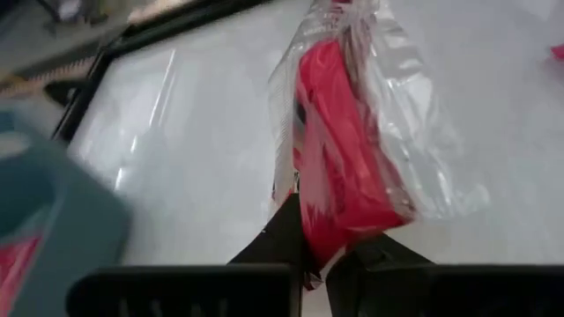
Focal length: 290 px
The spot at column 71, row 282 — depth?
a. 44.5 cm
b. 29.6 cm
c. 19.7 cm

c. 19.7 cm

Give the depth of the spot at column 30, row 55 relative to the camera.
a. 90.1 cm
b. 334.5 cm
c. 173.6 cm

b. 334.5 cm

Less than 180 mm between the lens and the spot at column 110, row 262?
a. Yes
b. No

b. No

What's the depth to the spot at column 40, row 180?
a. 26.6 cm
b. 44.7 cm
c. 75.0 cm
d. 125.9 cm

a. 26.6 cm

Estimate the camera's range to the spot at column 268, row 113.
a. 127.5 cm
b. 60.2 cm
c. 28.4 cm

c. 28.4 cm

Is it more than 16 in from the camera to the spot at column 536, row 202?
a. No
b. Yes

a. No

